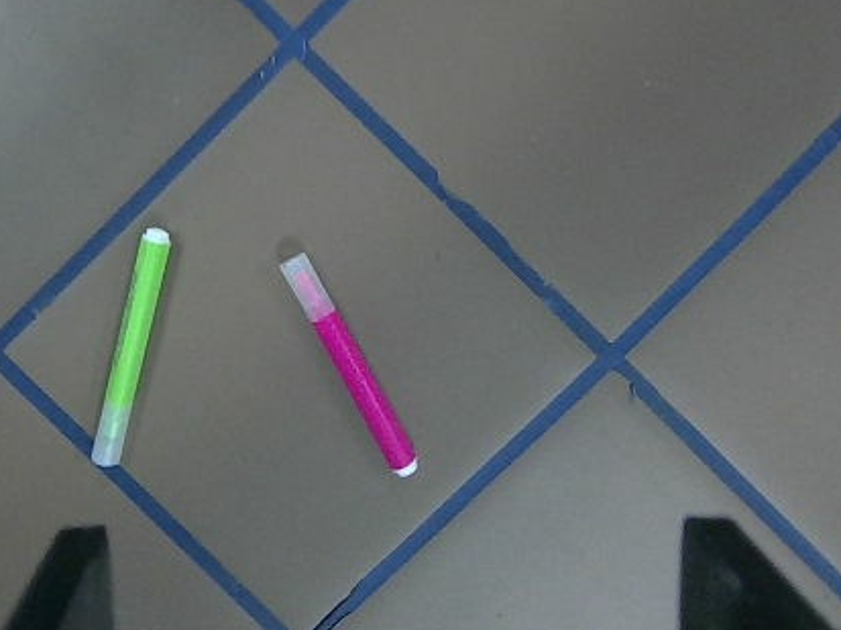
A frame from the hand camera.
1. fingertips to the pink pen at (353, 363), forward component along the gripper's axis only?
Along the tool axis, the pink pen at (353, 363) sits beyond the tool tip by 343 millimeters.
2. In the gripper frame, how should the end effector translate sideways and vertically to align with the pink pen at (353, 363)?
The sideways and vertical offset from the gripper's axis to the pink pen at (353, 363) is 5 millimeters right and 66 millimeters down.
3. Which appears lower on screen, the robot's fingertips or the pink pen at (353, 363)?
In the image, the robot's fingertips appear lower than the pink pen at (353, 363).
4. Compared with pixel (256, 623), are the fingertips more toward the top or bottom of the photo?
The fingertips are nearer the top of the photo than pixel (256, 623).
